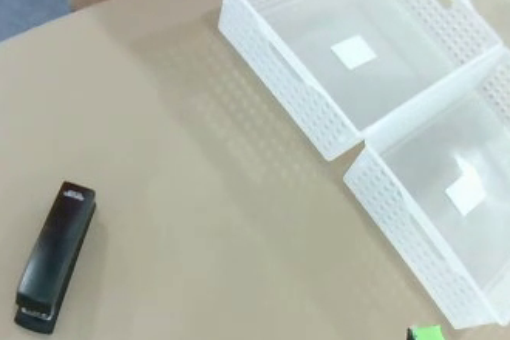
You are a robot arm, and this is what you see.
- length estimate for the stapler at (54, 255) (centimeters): 11.9
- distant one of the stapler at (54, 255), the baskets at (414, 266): baskets
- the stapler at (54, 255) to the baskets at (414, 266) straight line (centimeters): 33.7
